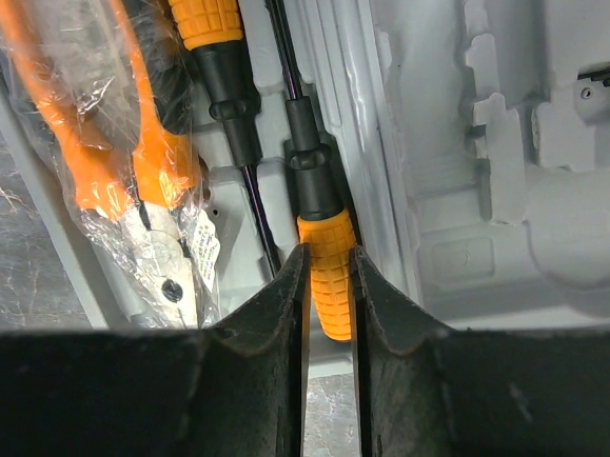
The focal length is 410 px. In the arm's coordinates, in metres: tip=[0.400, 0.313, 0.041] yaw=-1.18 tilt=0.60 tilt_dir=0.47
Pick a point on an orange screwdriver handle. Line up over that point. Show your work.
Orange screwdriver handle: at (331, 238)
Spot straight below the gripper: (329, 252)
Error right in the picture ~ 0.000 m
Error up in the picture ~ 0.005 m
Picture right, in the arm's axes = (cos(yaw), sin(yaw)) = (cos(-1.18), sin(-1.18)) = (0.381, -0.925)
Picture up, in the arm's axes = (-sin(yaw), cos(yaw)) = (0.925, 0.381)
Move = error right * picture right + error up * picture up = 0.000 * (0.381, -0.925) + 0.005 * (0.925, 0.381) = (0.005, 0.002) m
Goal = tip + move = (0.400, 0.313) + (0.005, 0.002) = (0.405, 0.315) m
Distance to move = sqrt(0.005**2 + 0.002**2) = 0.005 m
Lined up already (within 0.02 m)? 0.005 < 0.02, so yes
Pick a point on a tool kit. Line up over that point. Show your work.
Tool kit: at (455, 114)
Spot straight below the gripper: (329, 252)
Error right in the picture ~ 0.045 m
Error up in the picture ~ 0.049 m
Picture right, in the arm's axes = (cos(yaw), sin(yaw)) = (cos(-1.18), sin(-1.18)) = (0.381, -0.925)
Picture up, in the arm's axes = (-sin(yaw), cos(yaw)) = (0.925, 0.381)
Move = error right * picture right + error up * picture up = 0.045 * (0.381, -0.925) + 0.049 * (0.925, 0.381) = (0.062, -0.023) m
Goal = tip + move = (0.400, 0.313) + (0.062, -0.023) = (0.462, 0.290) m
Distance to move = sqrt(0.062**2 + (-0.023)**2) = 0.066 m
Lined up already (within 0.02 m)? 0.066 >= 0.02, so no
